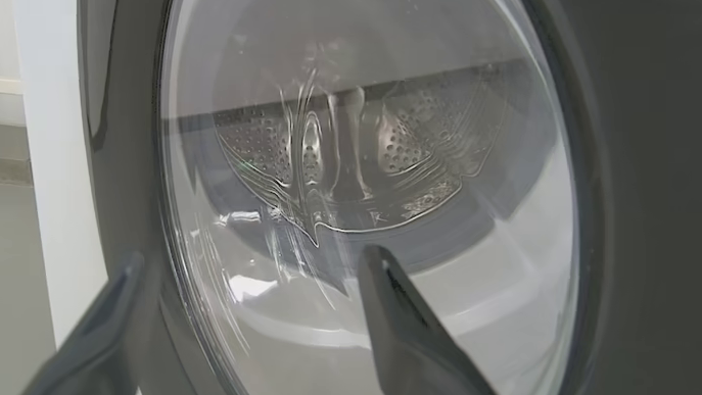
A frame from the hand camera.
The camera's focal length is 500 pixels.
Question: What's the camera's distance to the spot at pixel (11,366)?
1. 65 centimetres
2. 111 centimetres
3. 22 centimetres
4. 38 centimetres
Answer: 1.

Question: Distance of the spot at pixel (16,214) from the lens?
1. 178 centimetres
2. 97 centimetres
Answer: 2.

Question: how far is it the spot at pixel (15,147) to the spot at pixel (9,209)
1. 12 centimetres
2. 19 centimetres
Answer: 2.

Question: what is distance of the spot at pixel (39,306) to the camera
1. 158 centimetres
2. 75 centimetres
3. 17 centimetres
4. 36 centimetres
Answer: 2.

